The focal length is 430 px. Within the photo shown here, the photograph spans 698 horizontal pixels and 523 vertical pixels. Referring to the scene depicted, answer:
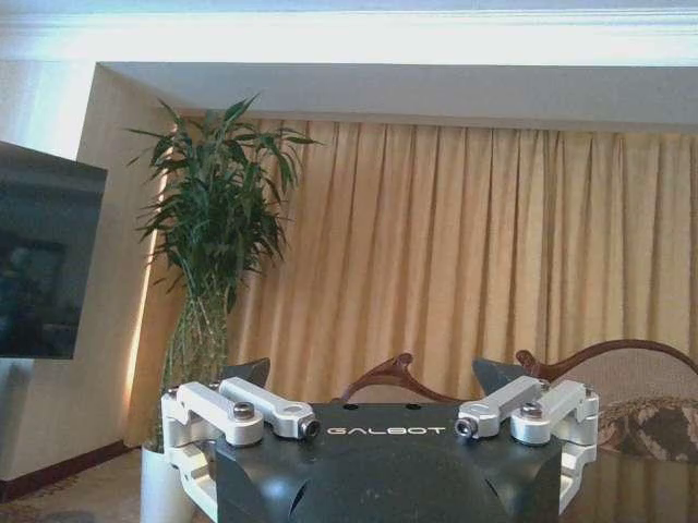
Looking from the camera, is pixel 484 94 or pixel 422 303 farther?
pixel 422 303

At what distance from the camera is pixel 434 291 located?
2641mm

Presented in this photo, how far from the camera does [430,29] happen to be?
2020 millimetres

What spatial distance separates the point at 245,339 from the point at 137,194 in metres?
1.154

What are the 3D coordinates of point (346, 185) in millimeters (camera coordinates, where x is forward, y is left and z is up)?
(2837, 27, 540)

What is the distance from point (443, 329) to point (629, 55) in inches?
64.61

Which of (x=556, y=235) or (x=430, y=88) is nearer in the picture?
(x=430, y=88)

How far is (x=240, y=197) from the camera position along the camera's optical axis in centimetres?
210.4

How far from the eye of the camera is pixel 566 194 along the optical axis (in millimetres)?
2629

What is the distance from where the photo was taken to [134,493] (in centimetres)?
223.4

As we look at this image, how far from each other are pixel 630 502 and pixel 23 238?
231.9 centimetres

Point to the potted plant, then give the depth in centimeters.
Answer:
(218, 251), 204.3 centimeters

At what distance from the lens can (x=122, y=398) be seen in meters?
2.771

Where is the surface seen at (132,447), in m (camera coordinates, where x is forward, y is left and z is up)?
(2.778, 1.419, -1.173)

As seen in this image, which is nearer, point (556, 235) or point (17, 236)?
point (17, 236)

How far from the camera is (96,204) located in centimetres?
211.5

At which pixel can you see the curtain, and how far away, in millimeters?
(457, 251), 2654 millimeters

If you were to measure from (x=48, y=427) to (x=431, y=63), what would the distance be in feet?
8.791

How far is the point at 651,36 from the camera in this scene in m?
1.871
